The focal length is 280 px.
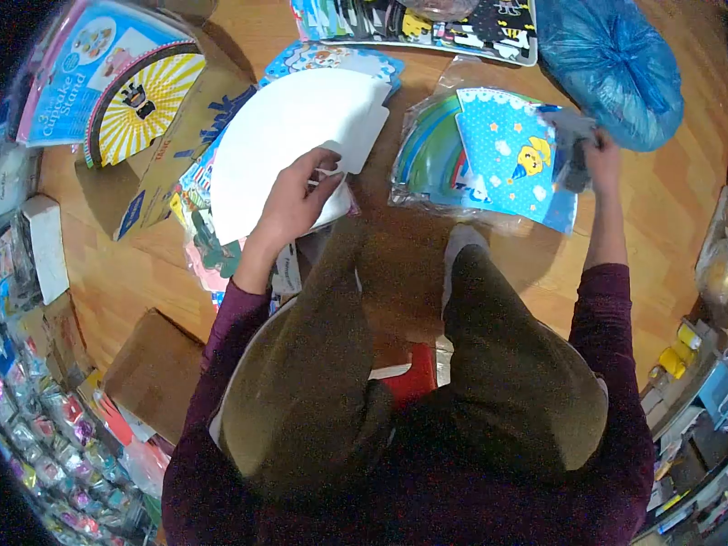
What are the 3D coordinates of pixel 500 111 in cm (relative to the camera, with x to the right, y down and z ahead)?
(22.3, -27.8, 37.6)

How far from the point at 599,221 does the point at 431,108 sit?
324 mm

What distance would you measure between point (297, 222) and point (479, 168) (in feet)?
1.069

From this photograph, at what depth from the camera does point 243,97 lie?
16.23 inches

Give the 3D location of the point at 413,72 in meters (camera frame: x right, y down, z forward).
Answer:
(0.075, -0.349, 0.389)

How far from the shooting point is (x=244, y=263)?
11.75 inches

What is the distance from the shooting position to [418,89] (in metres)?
0.402

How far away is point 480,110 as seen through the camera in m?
0.381

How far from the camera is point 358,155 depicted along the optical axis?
1.292 ft

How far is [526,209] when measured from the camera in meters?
0.451

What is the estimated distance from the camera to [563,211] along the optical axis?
17.11 inches

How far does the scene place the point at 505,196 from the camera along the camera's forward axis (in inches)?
17.49

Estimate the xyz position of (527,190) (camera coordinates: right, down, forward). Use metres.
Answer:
(0.296, -0.155, 0.435)

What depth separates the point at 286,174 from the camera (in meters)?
0.290
